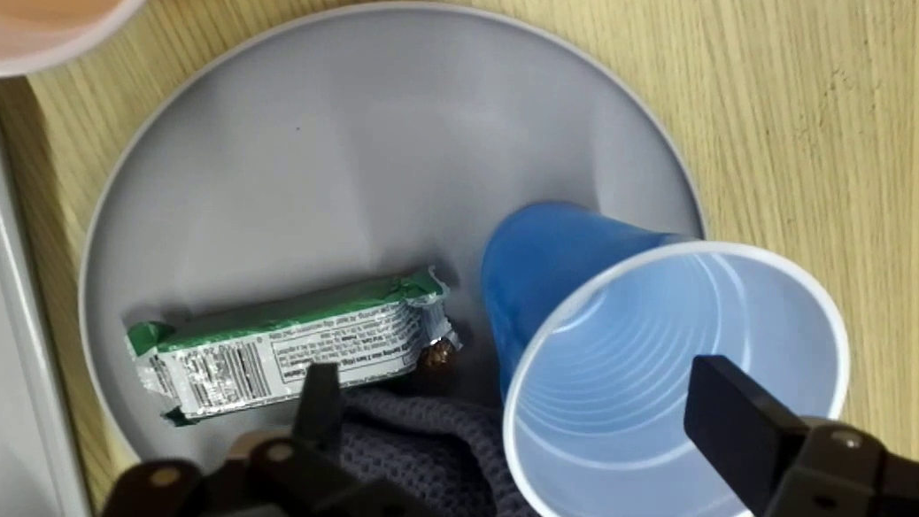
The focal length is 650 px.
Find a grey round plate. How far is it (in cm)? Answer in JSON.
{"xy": [351, 133], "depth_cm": 25.2}
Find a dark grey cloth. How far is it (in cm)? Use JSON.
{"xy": [422, 451], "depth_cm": 24.1}
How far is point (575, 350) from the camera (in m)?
0.25
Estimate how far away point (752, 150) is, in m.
0.27
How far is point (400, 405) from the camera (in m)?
0.25
